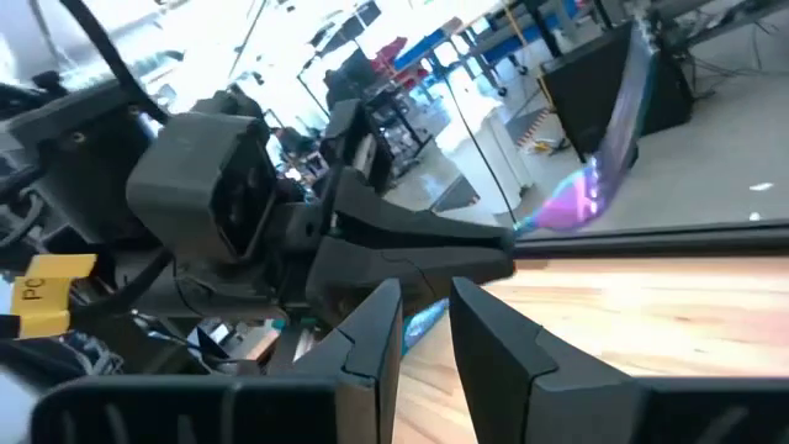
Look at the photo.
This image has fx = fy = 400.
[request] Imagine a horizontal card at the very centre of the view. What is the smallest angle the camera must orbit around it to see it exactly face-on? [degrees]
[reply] 72
